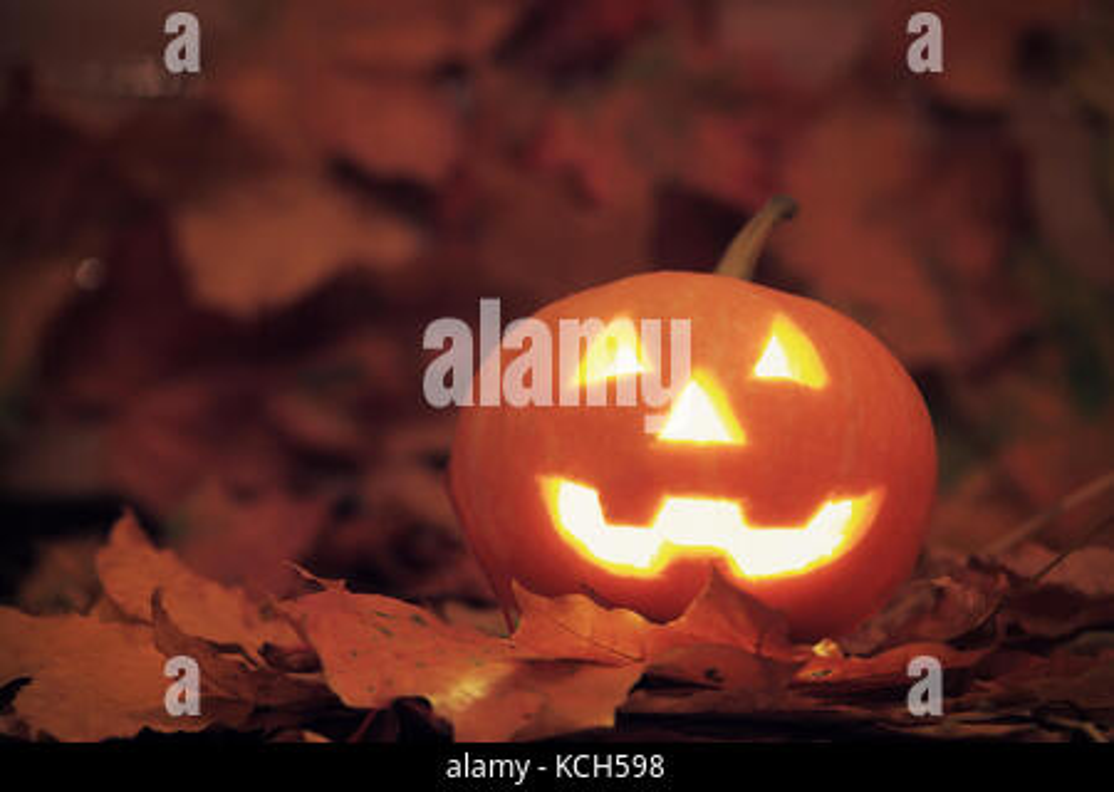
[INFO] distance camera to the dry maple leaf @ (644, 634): 23.1 in
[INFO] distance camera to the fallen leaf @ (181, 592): 26.4 in
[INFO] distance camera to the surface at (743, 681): 22.3 in
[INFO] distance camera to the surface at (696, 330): 25.7 in
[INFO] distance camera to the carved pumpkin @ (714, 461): 25.0 in
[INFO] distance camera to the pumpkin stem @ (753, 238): 28.3 in
